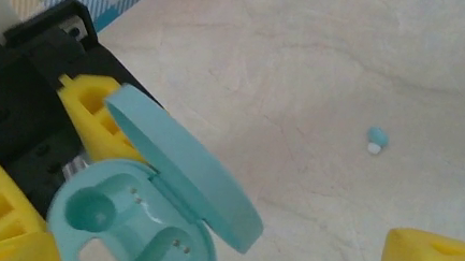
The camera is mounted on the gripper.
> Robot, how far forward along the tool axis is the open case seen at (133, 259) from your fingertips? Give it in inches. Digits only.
0.8
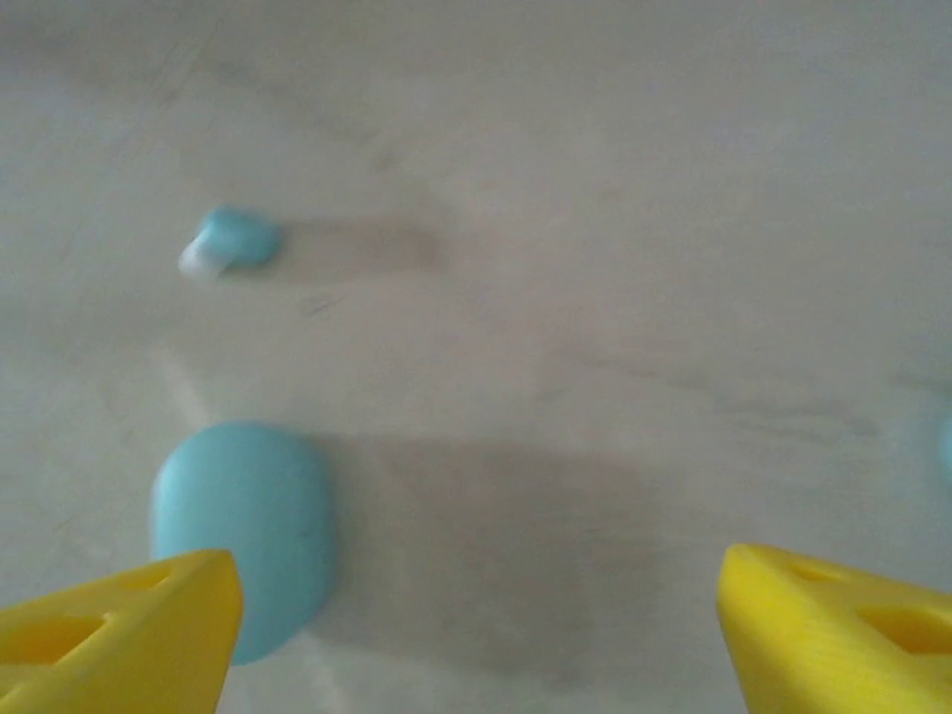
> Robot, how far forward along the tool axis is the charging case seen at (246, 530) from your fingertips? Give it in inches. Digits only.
1.8
